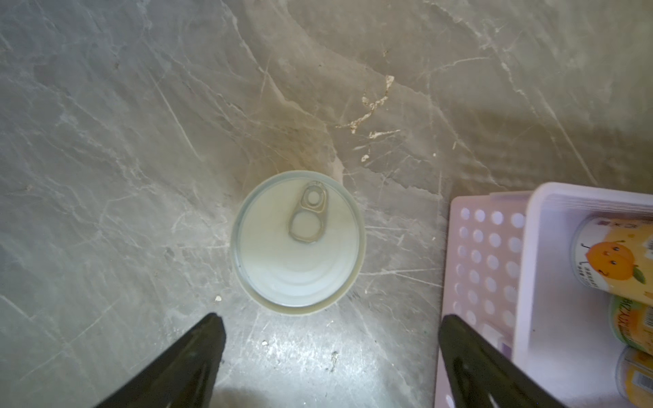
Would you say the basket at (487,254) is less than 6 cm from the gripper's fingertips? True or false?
False
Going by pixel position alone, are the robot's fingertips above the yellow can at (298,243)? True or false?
False
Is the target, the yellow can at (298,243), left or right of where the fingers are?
Left
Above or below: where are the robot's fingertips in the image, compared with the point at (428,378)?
Above
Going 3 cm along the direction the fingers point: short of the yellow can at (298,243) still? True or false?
True
